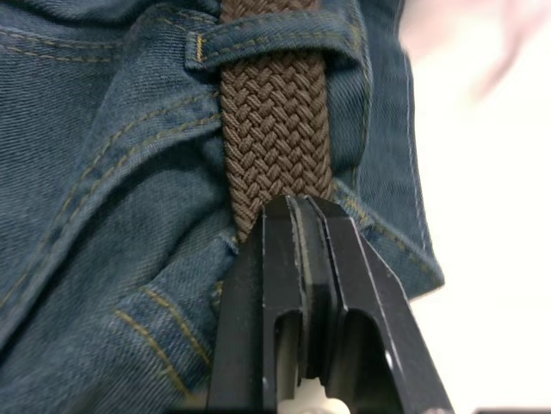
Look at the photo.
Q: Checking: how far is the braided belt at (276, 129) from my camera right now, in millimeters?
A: approximately 90 millimeters
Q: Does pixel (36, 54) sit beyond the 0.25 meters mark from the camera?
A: no
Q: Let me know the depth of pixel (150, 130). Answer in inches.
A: approximately 3.5 inches
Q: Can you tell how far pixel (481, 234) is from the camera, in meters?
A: approximately 0.145 meters
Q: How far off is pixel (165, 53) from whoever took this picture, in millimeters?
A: approximately 97 millimeters
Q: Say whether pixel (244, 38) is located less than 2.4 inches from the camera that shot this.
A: no
